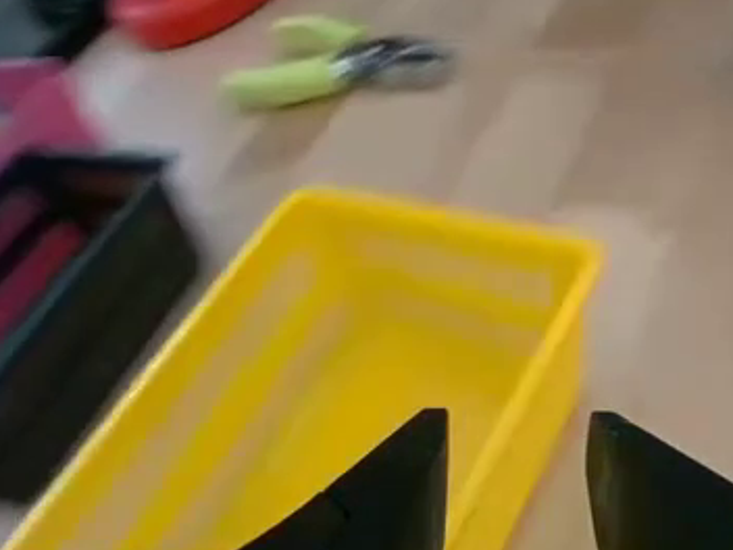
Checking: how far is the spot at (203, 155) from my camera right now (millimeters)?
401 mm
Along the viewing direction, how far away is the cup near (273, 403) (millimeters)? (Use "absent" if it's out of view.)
absent
